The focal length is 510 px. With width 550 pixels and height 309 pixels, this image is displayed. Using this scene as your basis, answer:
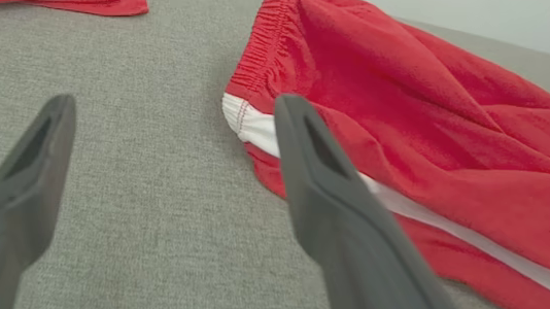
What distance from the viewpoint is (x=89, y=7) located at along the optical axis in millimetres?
313

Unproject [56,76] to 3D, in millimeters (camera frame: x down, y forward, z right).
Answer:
(-40, 256, -118)

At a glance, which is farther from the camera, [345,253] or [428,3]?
[428,3]

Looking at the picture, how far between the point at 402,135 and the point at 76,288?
18.5 centimetres

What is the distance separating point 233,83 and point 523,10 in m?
0.658

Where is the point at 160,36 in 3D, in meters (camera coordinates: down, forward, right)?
(-0.077, 0.321, -0.075)

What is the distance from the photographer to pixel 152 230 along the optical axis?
22.1 centimetres

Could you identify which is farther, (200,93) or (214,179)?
(200,93)

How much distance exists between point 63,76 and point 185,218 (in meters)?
0.106

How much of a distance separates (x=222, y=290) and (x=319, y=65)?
12.9cm

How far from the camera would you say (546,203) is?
0.280 metres

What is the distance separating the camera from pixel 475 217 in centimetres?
25.9

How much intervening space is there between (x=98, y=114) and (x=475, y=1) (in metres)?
0.642

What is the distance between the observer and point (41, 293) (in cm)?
18.7

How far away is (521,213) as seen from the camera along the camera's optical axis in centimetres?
27.1

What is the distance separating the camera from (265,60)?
0.845ft

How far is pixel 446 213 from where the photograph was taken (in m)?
0.260

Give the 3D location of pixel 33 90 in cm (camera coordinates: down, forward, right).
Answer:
(-3.1, 24.4, -12.5)

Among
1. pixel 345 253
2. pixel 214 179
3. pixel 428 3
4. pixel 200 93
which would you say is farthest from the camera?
pixel 428 3

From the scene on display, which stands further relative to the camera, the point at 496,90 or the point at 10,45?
the point at 496,90

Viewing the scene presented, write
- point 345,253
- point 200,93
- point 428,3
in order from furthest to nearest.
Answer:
point 428,3 > point 200,93 > point 345,253

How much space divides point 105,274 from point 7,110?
96 millimetres

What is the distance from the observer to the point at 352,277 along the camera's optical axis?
7.7cm
